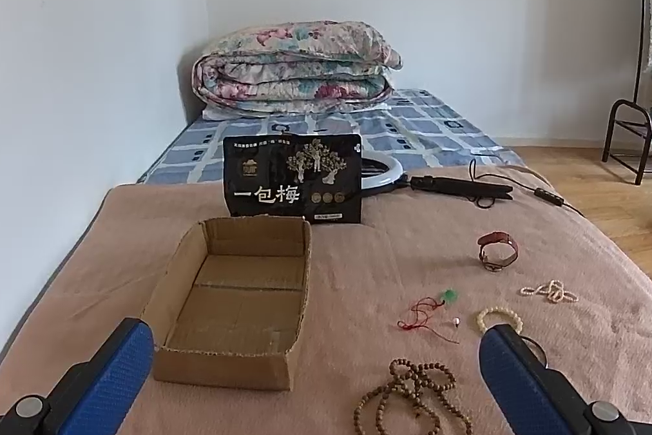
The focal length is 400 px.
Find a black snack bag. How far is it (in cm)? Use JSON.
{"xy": [294, 175], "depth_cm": 66.9}
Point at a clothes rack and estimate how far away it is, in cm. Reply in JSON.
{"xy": [641, 129], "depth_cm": 154.9}
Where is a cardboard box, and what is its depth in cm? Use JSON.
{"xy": [226, 306], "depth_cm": 49.5}
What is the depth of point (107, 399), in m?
0.082
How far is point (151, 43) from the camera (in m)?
1.025
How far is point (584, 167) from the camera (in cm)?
172.8
